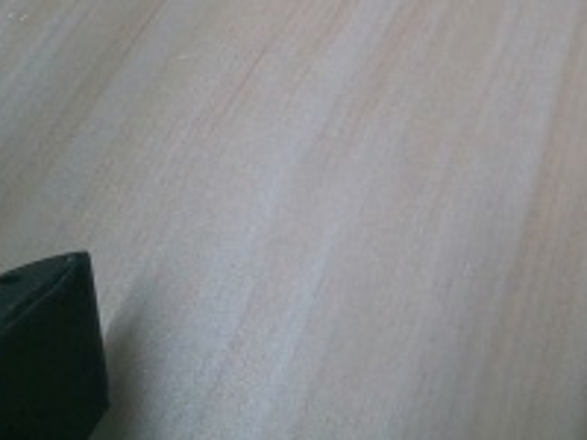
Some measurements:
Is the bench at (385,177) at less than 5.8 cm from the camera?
no
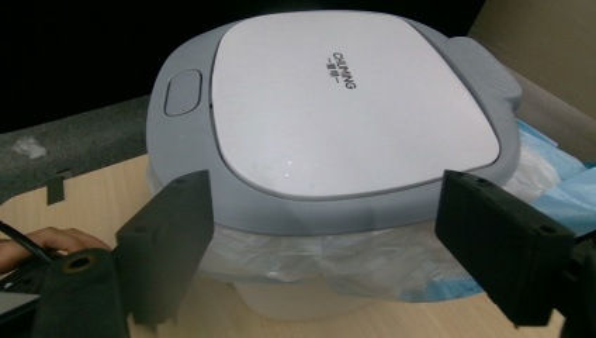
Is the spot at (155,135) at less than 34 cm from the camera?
yes
